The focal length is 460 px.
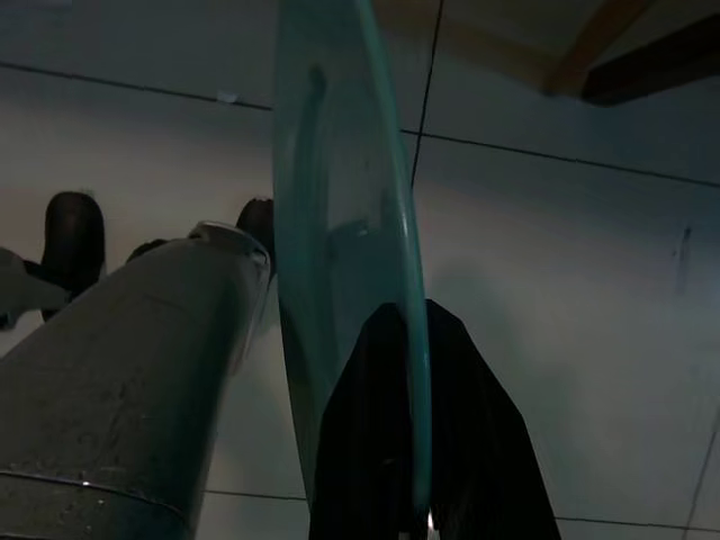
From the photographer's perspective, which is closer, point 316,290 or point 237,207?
point 316,290

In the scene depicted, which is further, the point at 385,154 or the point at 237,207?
the point at 237,207

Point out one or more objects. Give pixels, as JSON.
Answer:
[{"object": "round teal glass plate", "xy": [336, 226]}]

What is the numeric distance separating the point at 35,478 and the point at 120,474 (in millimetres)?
16

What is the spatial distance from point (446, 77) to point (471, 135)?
90mm

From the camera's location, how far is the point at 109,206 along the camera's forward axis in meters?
0.617

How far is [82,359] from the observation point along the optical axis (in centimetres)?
12.4

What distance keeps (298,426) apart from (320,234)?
0.078 m

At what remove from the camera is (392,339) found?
8.1 cm

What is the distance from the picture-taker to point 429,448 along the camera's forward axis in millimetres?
70

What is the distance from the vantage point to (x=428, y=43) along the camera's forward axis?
0.636 metres

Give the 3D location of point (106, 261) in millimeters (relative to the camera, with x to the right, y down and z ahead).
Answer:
(-356, 1, 630)

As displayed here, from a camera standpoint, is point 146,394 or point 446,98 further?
point 446,98

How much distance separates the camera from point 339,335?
0.150m

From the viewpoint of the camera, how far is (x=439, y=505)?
6.8cm

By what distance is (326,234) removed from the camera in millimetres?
157

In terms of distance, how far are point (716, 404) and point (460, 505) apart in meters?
0.951

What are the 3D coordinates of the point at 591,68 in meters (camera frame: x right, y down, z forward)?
(0.328, -0.275, 0.642)
